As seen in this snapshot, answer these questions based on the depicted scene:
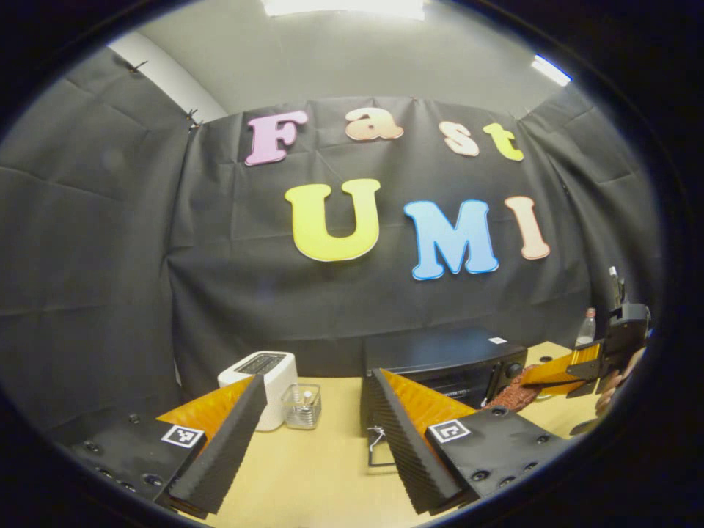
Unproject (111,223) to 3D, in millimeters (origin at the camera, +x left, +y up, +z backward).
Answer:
(706, 150, -412)

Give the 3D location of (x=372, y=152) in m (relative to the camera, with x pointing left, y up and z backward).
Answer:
(-0.102, 0.523, -0.875)

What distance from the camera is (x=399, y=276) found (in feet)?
2.497

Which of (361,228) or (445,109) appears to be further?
(445,109)

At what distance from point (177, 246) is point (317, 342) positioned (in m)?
0.653

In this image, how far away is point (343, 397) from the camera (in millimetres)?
582

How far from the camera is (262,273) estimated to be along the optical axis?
29.42 inches

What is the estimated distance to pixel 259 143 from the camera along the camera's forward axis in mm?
891

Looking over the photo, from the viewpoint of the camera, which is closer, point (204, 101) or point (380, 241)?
point (380, 241)

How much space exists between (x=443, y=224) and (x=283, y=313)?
65.9 centimetres

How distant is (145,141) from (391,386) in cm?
114.0

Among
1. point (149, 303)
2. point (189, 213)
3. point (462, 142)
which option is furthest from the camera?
point (462, 142)

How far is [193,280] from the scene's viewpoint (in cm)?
70.2

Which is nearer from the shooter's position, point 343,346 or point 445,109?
point 343,346

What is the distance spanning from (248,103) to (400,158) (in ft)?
6.154

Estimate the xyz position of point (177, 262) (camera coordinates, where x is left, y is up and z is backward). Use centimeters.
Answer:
(63.1, 1.1, -68.2)

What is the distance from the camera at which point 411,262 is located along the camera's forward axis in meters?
0.770

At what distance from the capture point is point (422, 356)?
43.6 centimetres

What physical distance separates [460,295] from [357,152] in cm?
74.0

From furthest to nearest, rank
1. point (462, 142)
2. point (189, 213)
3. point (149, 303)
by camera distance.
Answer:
point (462, 142)
point (189, 213)
point (149, 303)

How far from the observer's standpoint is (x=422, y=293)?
752 millimetres

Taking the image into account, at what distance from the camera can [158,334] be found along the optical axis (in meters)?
0.543

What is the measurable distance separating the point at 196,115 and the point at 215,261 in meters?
1.273
